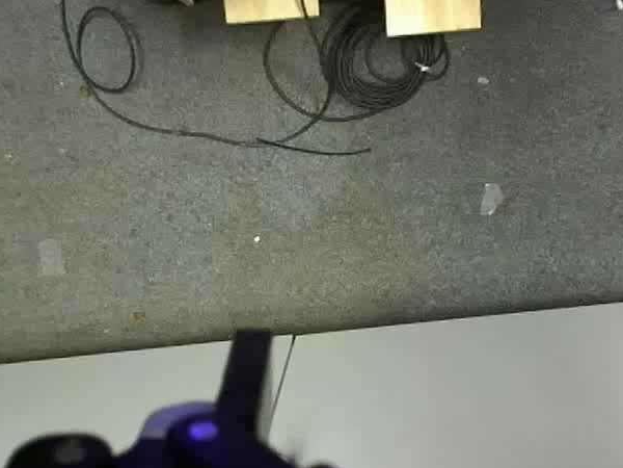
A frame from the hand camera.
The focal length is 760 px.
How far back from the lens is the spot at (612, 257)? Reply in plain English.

1.31m, roughly.

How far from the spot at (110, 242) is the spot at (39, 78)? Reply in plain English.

Estimated: 0.30m.

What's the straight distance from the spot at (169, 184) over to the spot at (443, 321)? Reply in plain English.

Best guess: 0.52m.

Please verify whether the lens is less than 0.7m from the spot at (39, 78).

No

